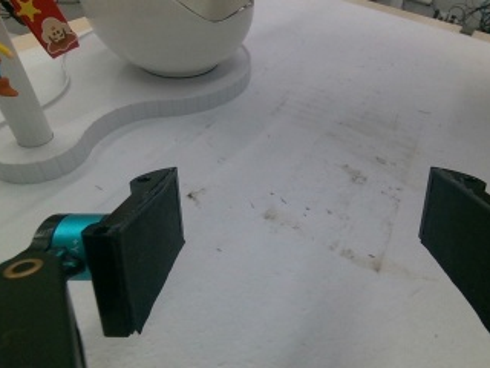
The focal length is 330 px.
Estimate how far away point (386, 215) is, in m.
0.218
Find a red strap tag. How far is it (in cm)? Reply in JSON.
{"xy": [52, 36], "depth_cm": 17.3}
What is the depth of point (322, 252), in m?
0.189
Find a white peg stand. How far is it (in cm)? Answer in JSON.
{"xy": [115, 95], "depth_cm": 25.7}
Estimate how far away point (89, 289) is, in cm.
15.3
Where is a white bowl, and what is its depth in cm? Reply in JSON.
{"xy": [176, 43], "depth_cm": 24.5}
